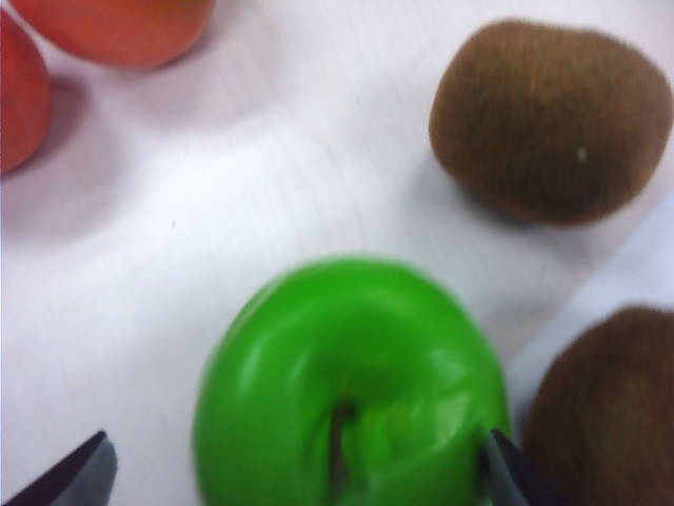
If every pixel's y is replaced by the image height minus y, which side of the kiwi does the apple land on, right or left?
(A) left (B) right
(A) left
If one sentence says the kiwi is not left of centre and another says the kiwi is not right of centre, which sentence is correct, the first or the second?
(A) the second (B) the first
(B) the first
